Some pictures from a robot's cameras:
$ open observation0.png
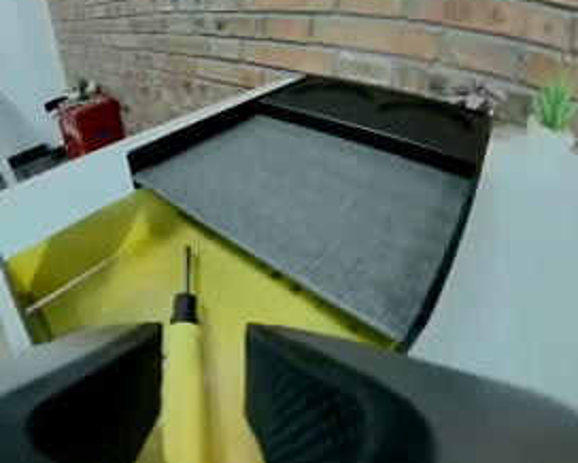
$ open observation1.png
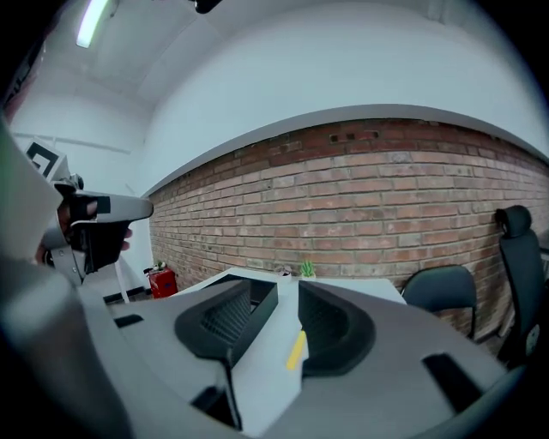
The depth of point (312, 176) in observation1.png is fifty-three centimetres.
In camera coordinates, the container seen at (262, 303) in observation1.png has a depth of twenty-seven centimetres.
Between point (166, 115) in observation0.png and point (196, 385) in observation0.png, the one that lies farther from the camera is point (166, 115) in observation0.png.
